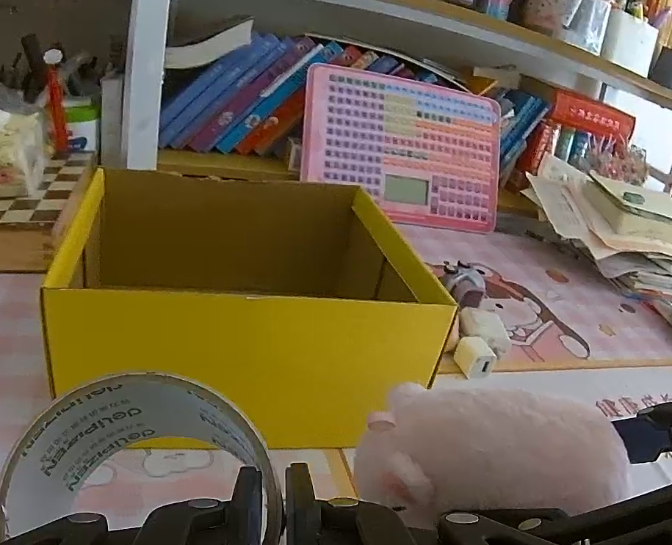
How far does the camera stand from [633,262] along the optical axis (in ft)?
2.384

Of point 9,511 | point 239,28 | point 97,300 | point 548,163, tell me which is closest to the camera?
point 9,511

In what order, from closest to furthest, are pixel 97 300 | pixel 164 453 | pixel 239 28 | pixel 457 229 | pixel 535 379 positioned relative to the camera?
pixel 97 300
pixel 164 453
pixel 535 379
pixel 239 28
pixel 457 229

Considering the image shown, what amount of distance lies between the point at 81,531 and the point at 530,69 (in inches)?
44.72

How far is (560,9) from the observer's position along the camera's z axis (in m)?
0.723

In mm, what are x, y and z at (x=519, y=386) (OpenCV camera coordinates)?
(170, 99, 477)

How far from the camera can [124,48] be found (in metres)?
0.820

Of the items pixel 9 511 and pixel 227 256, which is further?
pixel 227 256

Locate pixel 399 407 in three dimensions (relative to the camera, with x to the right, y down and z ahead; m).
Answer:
(0.023, 0.048, 0.192)

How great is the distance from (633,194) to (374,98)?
16.82 inches

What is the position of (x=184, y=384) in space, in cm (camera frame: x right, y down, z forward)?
(-4.1, 3.0, 14.2)

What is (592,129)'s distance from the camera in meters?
0.938

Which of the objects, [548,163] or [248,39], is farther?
[548,163]

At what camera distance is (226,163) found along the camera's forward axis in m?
0.754

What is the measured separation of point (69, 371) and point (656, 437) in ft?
0.964

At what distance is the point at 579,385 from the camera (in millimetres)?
500

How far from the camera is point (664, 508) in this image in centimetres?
11.2

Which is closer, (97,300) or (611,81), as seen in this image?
(97,300)

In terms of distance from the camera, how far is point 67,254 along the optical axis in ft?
0.997

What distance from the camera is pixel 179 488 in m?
0.299

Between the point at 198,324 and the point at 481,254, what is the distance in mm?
541

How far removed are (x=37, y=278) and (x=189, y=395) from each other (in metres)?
0.412

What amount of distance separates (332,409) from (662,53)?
0.910 m
